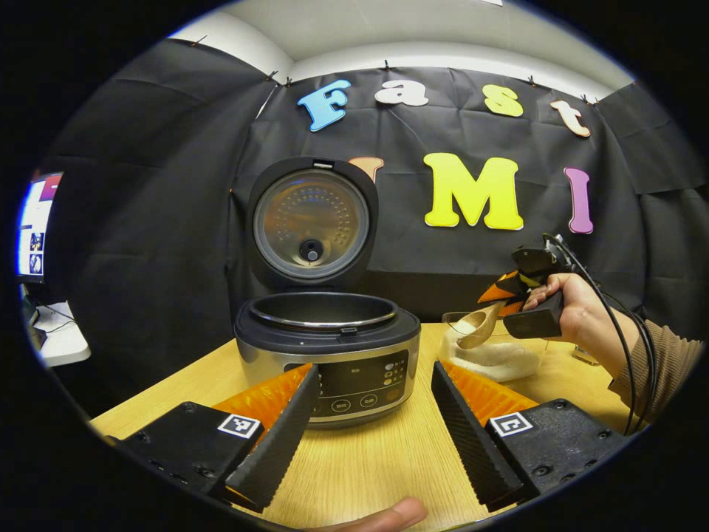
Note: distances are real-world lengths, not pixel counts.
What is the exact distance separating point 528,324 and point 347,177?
1.095 ft

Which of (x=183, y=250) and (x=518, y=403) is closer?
(x=518, y=403)

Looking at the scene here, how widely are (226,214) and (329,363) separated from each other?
0.809 meters

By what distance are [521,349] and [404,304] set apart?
0.433 m

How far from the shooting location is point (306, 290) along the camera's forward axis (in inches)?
14.71

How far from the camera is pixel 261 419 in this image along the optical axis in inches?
2.93

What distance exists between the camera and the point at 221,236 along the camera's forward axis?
0.746m

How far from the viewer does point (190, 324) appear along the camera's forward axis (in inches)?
25.17

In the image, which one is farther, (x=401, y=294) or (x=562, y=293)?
(x=401, y=294)

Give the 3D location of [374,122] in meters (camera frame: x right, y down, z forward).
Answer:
(0.059, -0.619, 0.732)

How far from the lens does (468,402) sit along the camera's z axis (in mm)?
80

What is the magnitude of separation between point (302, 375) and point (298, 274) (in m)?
0.260

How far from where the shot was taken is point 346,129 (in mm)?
756

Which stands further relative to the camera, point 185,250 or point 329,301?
point 185,250

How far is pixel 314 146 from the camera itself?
778 mm

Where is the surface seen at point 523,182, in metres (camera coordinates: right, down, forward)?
(0.553, -0.322, 0.582)

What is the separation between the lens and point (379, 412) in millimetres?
197
